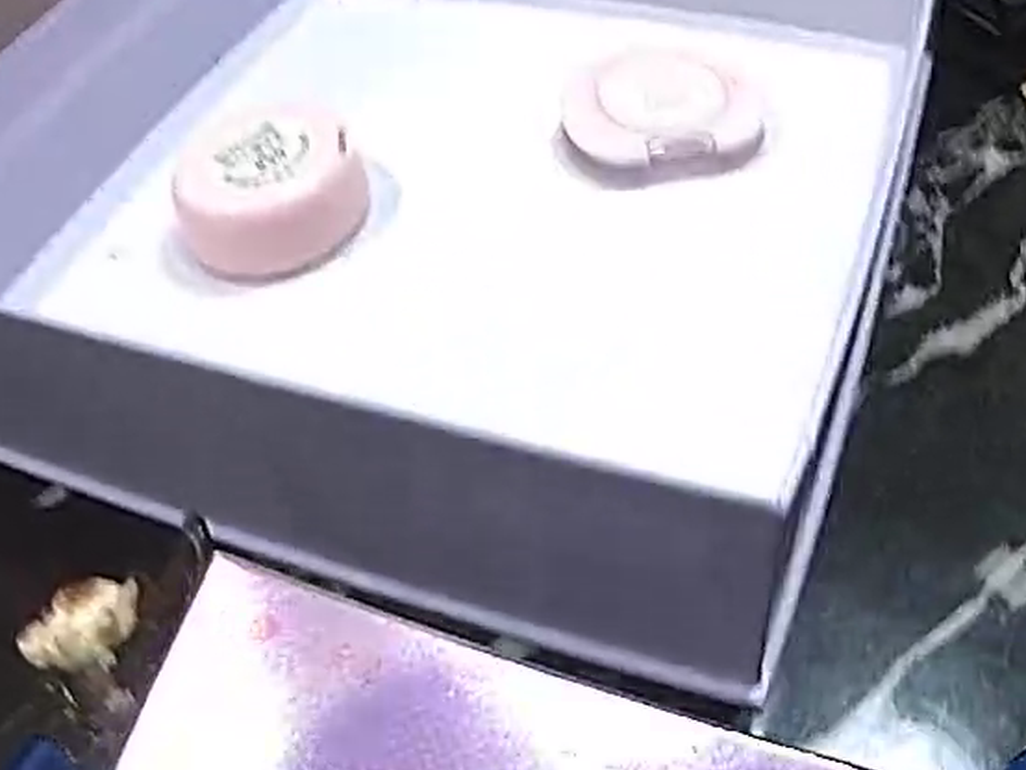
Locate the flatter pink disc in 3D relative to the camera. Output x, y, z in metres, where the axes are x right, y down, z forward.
(0.034, -0.080, 0.292)
